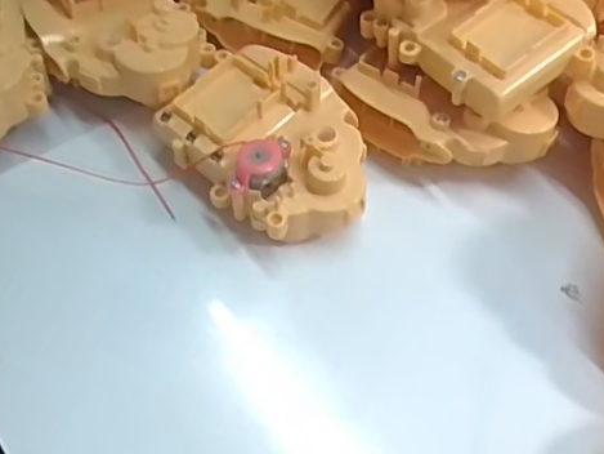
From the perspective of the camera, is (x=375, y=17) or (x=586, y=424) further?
(x=375, y=17)

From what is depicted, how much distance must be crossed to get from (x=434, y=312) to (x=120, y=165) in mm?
157

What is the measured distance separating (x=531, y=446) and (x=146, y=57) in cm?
23.4

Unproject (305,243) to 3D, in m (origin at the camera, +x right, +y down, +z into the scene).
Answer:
(0.002, 0.007, 0.320)

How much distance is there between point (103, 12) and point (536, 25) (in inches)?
7.92

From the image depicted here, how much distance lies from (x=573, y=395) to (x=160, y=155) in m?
0.207

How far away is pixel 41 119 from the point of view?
341 mm

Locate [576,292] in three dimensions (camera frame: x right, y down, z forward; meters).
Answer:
(0.120, 0.029, 0.313)

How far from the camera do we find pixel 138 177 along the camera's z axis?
33.0cm

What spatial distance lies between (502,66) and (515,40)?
0.052ft

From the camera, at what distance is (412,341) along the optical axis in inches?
11.80

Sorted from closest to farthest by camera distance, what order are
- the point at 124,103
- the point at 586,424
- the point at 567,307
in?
1. the point at 586,424
2. the point at 567,307
3. the point at 124,103

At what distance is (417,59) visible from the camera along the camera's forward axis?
32.0 cm

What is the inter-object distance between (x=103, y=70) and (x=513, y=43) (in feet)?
0.595

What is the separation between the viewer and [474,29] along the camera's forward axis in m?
0.311

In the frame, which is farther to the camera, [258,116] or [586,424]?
[258,116]

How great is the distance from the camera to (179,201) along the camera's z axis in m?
0.326

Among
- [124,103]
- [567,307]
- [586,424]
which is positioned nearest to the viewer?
[586,424]

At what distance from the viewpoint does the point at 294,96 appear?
1.065ft

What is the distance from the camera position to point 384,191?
0.338m

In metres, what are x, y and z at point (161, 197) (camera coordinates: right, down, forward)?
(-0.064, -0.013, 0.326)

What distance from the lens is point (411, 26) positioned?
1.049 ft
